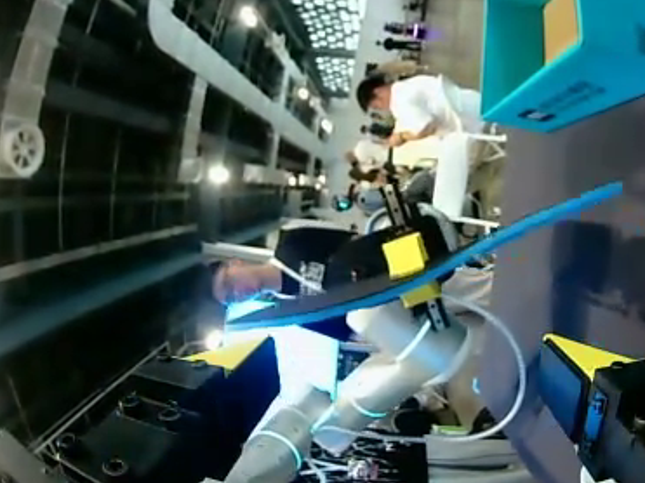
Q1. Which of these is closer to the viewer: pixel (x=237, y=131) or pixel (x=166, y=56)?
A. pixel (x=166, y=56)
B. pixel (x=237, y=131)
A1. A.

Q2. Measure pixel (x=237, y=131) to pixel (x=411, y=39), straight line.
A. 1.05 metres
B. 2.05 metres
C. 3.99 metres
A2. C.

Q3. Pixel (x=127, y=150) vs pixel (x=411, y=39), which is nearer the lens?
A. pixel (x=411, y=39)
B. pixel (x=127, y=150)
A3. B.

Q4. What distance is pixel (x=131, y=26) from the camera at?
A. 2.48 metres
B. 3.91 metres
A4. B.

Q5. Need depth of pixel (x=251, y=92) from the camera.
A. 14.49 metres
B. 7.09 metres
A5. B.

